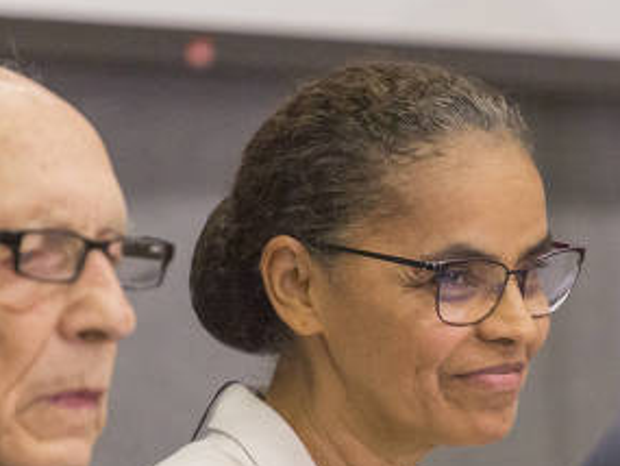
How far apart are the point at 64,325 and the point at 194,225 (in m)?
3.19

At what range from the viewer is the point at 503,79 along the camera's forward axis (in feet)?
26.3

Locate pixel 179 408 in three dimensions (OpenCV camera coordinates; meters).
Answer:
(-0.18, 0.24, 6.59)

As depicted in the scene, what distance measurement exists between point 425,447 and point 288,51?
7.31 feet

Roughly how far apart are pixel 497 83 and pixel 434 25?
29cm

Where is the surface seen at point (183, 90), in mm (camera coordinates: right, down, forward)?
(-191, -216, 7236)

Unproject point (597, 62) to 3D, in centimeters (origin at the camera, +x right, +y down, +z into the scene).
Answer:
(50, -30, 823)

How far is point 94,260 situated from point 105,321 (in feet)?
0.18

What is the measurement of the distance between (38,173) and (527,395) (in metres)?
4.25

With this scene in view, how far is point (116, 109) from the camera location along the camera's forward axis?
7062 mm

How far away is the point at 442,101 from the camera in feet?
16.8

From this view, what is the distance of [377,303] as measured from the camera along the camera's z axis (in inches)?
199

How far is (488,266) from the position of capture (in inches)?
200

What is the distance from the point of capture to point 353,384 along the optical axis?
5.11 metres

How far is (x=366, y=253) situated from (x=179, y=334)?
5.92ft

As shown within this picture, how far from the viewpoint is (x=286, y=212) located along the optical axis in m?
5.14

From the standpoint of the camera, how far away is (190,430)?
6284 mm

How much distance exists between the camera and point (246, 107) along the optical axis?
7.37m
